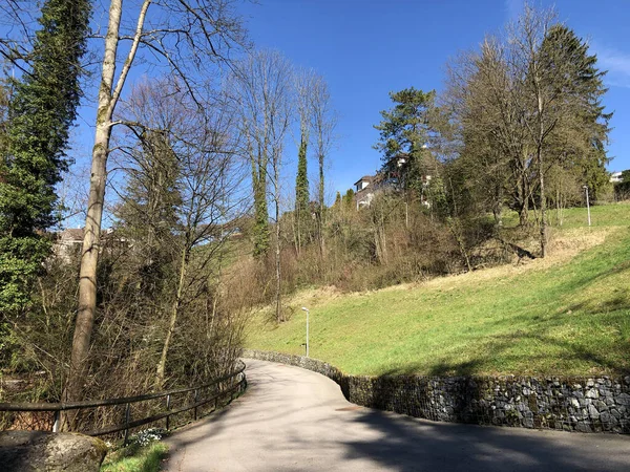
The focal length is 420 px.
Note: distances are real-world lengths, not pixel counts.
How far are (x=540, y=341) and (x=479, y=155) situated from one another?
2445 cm

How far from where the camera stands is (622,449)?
5660 millimetres

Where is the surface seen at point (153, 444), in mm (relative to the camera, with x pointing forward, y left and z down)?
(7285, 2799, 3619)

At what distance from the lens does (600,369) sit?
6.88 metres

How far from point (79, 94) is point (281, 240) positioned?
4053cm

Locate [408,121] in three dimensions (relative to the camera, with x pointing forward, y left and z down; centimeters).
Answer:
(4591, -1028, -1258)

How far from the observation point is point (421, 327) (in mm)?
20000

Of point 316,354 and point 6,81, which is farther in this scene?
point 316,354

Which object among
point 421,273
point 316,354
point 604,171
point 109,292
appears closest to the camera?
point 109,292

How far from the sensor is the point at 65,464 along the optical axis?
462 cm

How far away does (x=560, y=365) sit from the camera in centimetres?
749

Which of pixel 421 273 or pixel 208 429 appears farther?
pixel 421 273

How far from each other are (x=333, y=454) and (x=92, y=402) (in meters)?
3.96

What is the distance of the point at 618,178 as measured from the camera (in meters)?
73.7

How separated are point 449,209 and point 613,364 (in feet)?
99.7

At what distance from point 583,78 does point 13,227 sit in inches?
2052

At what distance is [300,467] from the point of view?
21.0 feet

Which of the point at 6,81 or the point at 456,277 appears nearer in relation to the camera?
the point at 6,81

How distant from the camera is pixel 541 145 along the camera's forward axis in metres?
25.6

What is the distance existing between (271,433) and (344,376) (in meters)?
6.63

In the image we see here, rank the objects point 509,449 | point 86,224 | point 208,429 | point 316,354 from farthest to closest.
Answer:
point 316,354
point 208,429
point 86,224
point 509,449

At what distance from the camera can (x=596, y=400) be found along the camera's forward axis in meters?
6.60

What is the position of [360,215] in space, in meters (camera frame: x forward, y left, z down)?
(43.38, -4.72, -2.12)
